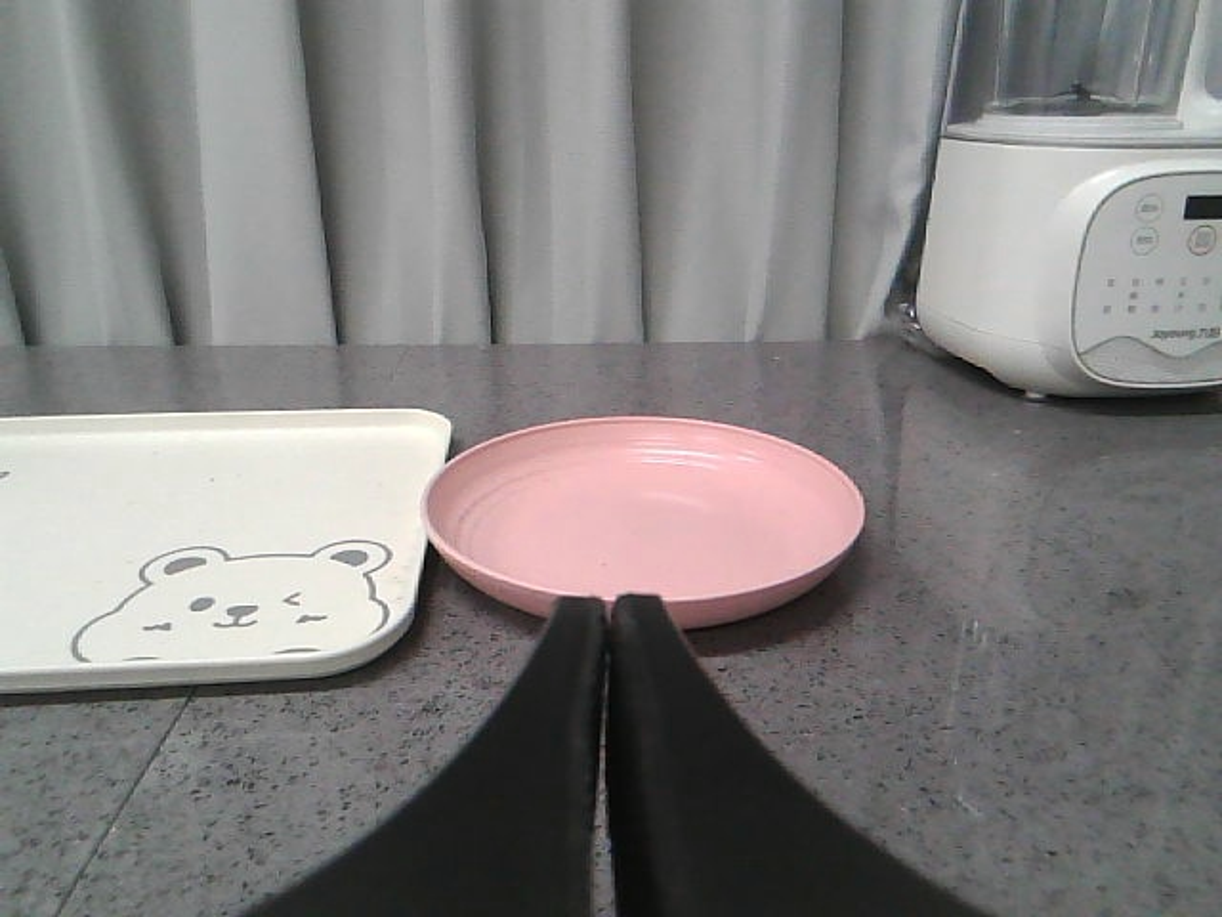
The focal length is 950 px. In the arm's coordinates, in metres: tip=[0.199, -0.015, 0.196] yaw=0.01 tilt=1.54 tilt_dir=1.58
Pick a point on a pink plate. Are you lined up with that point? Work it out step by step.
Pink plate: at (644, 514)
Spot straight below the gripper: below the image
Error right in the image ≈ 0.020 m
Error up in the image ≈ 0.310 m
Image right, in the arm's axes = (cos(yaw), sin(yaw)) = (cos(0.01), sin(0.01)) = (1.000, 0.010)
Image up, in the arm's axes = (-sin(yaw), cos(yaw)) = (-0.010, 1.000)
Move = error right · image right + error up · image up = 0.020 · (1.000, 0.010) + 0.310 · (-0.010, 1.000) = (0.017, 0.310) m
Goal = tip + move = (0.199, -0.015) + (0.017, 0.310) = (0.216, 0.295) m
Length of the move = √(0.017² + 0.310²) = 0.310 m
Lined up (within 0.02 m)? 0.310 ≥ 0.02, so no
